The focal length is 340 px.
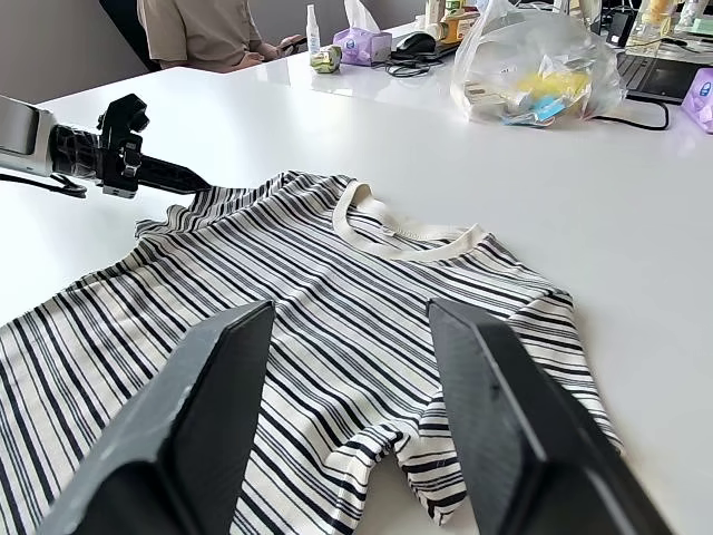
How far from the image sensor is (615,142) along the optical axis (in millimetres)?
460

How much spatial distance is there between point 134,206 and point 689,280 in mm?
561

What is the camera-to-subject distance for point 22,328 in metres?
0.27

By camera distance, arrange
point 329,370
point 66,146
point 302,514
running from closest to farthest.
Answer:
point 302,514 → point 329,370 → point 66,146

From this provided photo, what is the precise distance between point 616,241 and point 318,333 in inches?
11.26

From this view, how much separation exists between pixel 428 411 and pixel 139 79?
3.483 feet

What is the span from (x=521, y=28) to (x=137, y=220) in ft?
1.95

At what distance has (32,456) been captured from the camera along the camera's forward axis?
197 mm

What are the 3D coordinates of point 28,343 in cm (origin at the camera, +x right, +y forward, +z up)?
(-25.2, 25.8, -4.3)

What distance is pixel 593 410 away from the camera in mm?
197

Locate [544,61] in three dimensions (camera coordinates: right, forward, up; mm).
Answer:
(292, 520, 348)

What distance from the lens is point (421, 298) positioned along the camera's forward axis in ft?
0.88

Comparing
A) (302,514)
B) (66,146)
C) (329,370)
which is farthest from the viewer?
(66,146)

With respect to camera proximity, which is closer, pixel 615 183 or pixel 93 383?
pixel 93 383

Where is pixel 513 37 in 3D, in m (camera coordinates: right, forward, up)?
(0.238, 0.506, 0.375)

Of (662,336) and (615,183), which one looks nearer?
(662,336)

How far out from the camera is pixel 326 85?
0.74 meters

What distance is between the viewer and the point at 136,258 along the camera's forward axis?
0.32 m

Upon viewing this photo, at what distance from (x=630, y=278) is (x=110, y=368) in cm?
40.5

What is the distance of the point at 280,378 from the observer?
0.22 m

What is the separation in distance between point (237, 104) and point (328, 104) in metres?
0.18

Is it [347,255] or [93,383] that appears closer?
[93,383]

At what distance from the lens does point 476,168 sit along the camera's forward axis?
0.43 metres
